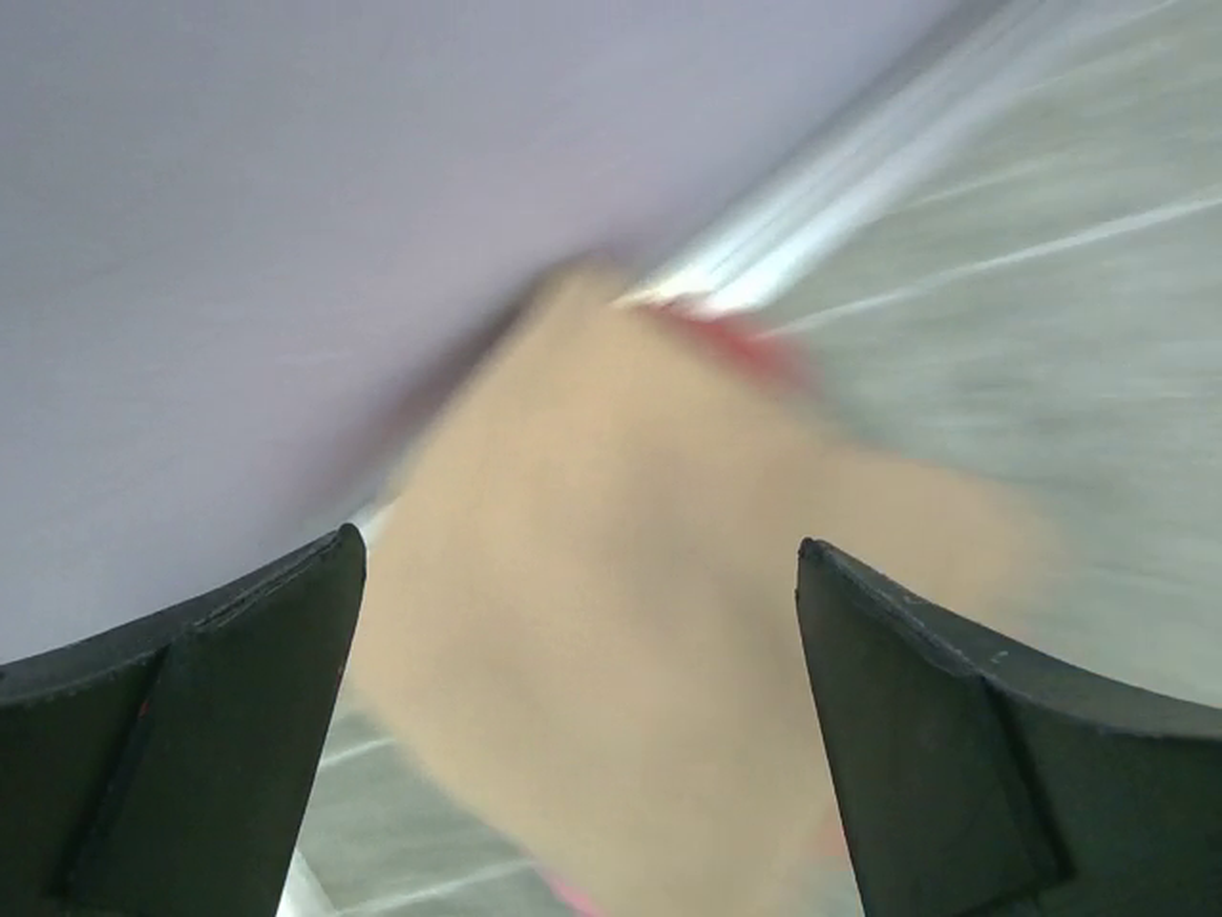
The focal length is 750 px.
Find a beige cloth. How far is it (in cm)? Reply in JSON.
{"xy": [579, 648], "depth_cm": 32.1}
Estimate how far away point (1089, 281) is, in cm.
35.4
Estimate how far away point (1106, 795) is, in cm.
5.6
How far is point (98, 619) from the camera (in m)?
0.320
